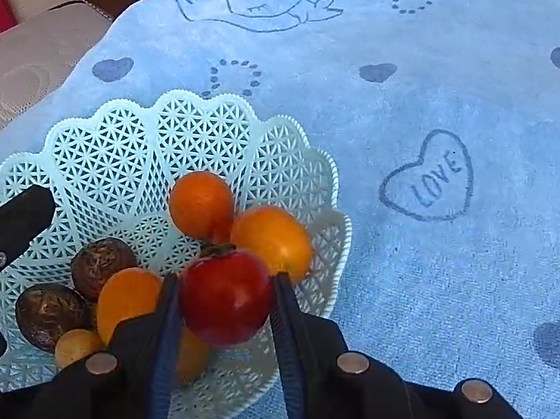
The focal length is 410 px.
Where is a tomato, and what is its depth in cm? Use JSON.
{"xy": [224, 289], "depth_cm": 10.7}
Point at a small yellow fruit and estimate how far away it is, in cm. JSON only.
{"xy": [75, 344], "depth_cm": 17.1}
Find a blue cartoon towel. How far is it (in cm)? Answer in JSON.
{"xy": [551, 175], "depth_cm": 21.1}
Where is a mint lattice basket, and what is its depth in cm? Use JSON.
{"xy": [109, 169], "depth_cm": 27.3}
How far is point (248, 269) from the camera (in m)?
0.111
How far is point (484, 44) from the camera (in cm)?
32.4
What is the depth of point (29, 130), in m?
0.300
